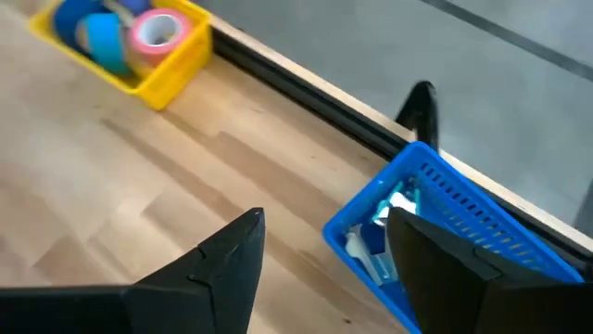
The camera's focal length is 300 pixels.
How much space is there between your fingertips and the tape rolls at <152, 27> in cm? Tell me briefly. It's 29.6 cm.
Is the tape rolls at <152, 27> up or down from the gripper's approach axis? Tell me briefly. It's up in the gripper's frame.
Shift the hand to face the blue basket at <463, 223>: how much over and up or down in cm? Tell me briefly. Jog 12.9 cm to the right and 8.0 cm down.
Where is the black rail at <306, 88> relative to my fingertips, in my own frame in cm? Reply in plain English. Looks like 0.7 cm to the left, 2.2 cm up and 22.8 cm forward.
